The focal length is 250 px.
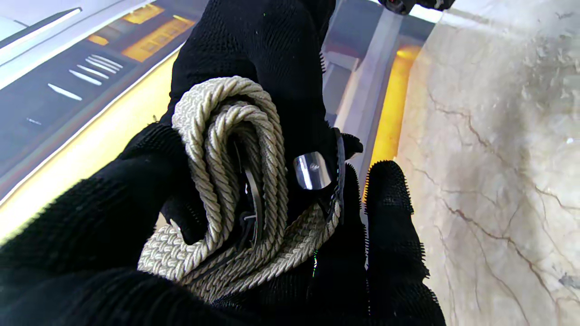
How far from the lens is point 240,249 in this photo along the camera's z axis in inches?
4.00

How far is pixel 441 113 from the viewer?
1.477ft

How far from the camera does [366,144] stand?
0.613 meters

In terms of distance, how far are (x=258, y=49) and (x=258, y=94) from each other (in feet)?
0.058

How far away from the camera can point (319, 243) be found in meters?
0.101

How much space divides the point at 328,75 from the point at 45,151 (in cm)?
67.3

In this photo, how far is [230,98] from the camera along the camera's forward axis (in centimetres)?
9.0

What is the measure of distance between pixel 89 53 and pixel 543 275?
853mm

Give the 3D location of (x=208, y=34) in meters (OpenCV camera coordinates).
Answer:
(-0.037, -0.067, 0.121)

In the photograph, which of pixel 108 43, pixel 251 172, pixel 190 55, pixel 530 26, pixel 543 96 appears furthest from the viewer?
pixel 108 43

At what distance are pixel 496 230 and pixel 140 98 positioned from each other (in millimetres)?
651

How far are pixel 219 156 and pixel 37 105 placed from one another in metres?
0.632

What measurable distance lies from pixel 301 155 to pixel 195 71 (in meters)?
0.078

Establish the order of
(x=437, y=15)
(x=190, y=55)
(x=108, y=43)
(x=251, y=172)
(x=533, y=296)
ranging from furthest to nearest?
1. (x=437, y=15)
2. (x=108, y=43)
3. (x=533, y=296)
4. (x=190, y=55)
5. (x=251, y=172)

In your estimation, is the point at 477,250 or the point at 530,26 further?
the point at 530,26

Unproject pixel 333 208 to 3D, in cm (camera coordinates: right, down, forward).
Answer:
(2.1, 1.5, 10.2)

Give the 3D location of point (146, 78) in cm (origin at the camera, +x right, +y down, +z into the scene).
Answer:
(-32.7, -22.2, 58.7)

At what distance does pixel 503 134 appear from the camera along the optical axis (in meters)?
0.272

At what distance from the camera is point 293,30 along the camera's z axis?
0.282 ft

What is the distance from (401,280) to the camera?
94mm

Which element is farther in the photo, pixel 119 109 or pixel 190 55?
pixel 119 109

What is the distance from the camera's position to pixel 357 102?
680mm

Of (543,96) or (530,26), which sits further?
(530,26)
